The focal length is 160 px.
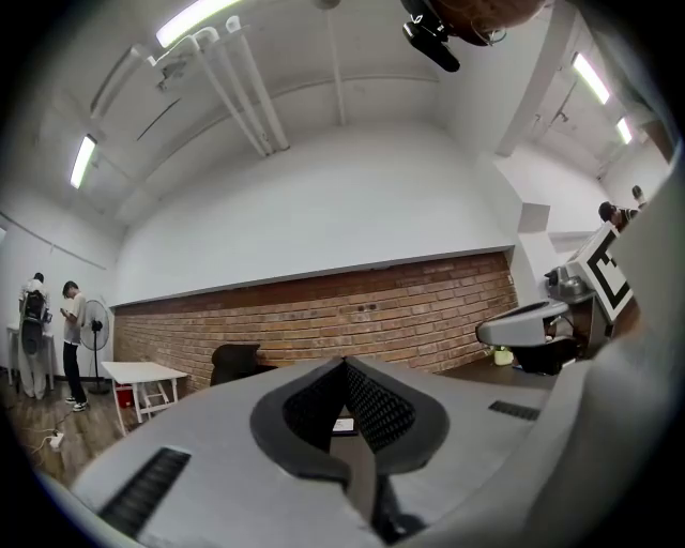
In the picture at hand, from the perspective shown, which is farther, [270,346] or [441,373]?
[270,346]

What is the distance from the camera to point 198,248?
1088 millimetres

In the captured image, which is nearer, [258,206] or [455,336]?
[455,336]

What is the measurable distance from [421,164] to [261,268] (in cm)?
143.0

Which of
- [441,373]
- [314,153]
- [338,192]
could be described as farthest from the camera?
[314,153]

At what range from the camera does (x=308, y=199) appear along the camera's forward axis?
107.1 cm

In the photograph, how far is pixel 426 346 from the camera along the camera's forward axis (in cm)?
81.9

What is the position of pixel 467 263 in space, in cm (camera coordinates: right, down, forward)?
(83.8, -7.0, 93.5)

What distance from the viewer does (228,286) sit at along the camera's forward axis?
970mm

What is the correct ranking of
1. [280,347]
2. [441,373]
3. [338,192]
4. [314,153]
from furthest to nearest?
[314,153] → [338,192] → [280,347] → [441,373]

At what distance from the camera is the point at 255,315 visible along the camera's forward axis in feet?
3.282

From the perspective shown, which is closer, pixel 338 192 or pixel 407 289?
pixel 407 289

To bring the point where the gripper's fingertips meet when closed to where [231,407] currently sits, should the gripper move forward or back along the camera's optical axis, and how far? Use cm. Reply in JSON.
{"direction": "back", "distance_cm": 6.9}

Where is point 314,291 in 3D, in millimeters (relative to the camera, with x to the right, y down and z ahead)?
(-186, 112, 1005)

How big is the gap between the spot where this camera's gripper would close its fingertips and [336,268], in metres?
0.788

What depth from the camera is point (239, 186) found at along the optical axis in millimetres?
1254

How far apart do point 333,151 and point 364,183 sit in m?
0.543

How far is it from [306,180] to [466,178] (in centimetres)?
128.7

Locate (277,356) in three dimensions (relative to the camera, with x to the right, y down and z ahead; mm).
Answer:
(-409, 517, 897)

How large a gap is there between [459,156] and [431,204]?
31.12 inches

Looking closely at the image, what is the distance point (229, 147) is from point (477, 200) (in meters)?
2.599

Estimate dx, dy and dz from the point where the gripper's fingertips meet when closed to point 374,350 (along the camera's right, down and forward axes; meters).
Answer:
(0.165, 0.380, 0.743)

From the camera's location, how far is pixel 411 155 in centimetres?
112.3

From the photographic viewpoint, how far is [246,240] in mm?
1030

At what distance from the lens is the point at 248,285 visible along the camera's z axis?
98.4cm

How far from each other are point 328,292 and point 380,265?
0.359 m

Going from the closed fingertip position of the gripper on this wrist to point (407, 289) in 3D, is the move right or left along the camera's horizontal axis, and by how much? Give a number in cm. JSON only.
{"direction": "right", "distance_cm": 38.0}
